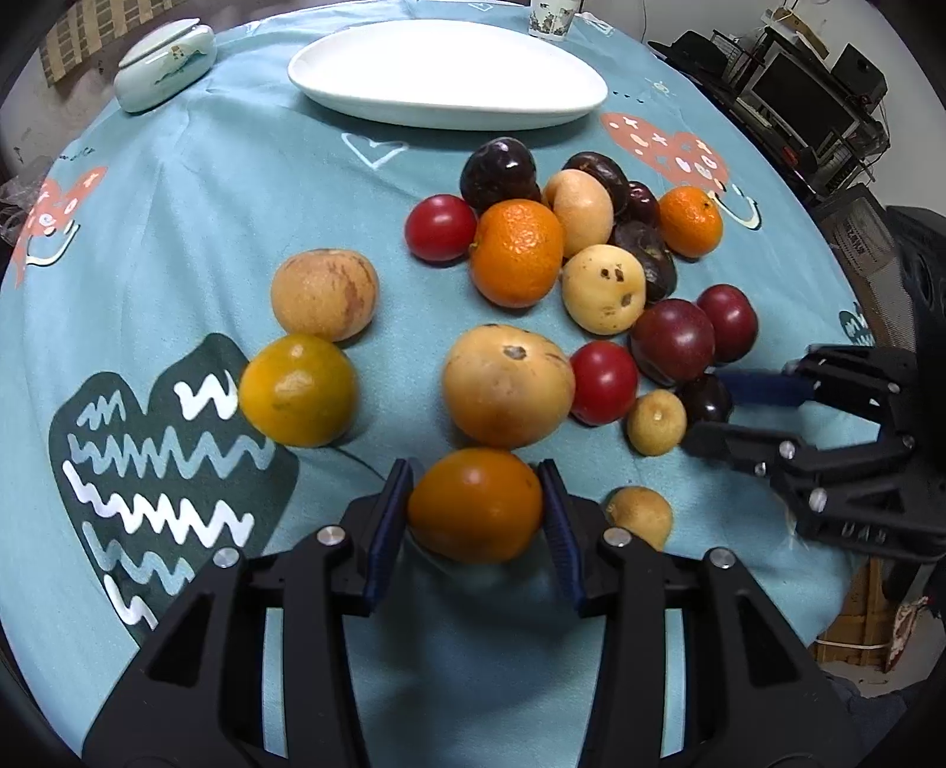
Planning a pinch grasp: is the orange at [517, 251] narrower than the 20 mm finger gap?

no

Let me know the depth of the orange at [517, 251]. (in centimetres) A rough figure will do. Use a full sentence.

The estimated depth of the orange at [517, 251] from the camera is 13 cm.

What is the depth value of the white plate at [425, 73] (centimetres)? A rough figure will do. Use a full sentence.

In camera coordinates, the white plate at [425, 73] has a depth of 22 cm.

